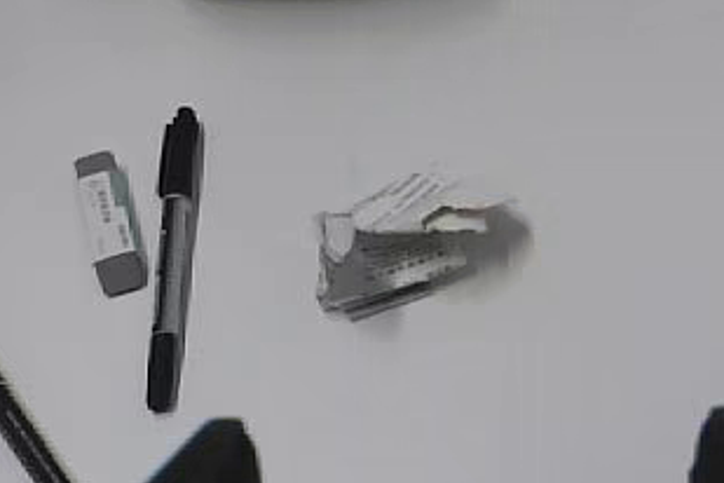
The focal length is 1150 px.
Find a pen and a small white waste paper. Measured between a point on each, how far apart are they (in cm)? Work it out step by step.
Pen: at (186, 139), depth ≈ 45.6 cm
Small white waste paper: at (399, 245), depth ≈ 41.2 cm
Offset in the image plane ≈ 9.7 cm
Depth offset = 45.6 - 41.2 = 4.4 cm
Straight-line distance = sqrt(offset in the image plane^2 + depth offset^2) = sqrt(9.7^2 + 4.4^2) = 10.7 cm
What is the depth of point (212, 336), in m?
0.407
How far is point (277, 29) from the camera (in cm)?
50.5
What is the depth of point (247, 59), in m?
0.495
